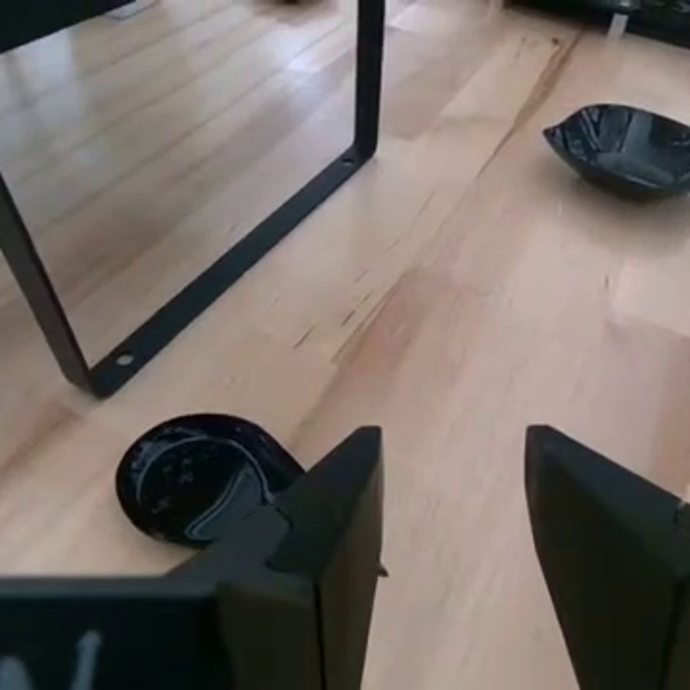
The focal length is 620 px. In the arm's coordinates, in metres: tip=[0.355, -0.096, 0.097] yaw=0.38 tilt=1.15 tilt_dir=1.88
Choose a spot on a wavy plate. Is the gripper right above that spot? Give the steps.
Wavy plate: at (641, 148)
Going straight down, the gripper lands at: (385, 664)
Gap right in the image ≈ 0.138 m
Gap up in the image ≈ 0.276 m
Image right, in the arm's axes = (cos(yaw), sin(yaw)) = (cos(0.38), sin(0.38)) = (0.929, 0.371)
Image up, in the arm's axes = (-sin(yaw), cos(yaw)) = (-0.371, 0.929)
Move = gap right × image right + gap up × image up = 0.138 × (0.929, 0.371) + 0.276 × (-0.371, 0.929) = (0.026, 0.308) m
New position = tip + move = (0.355, -0.096) + (0.026, 0.308) = (0.381, 0.212) m
Length of the move = √(0.026² + 0.308²) = 0.309 m
Lined up (within 0.02 m)? 0.309 ≥ 0.02, so no
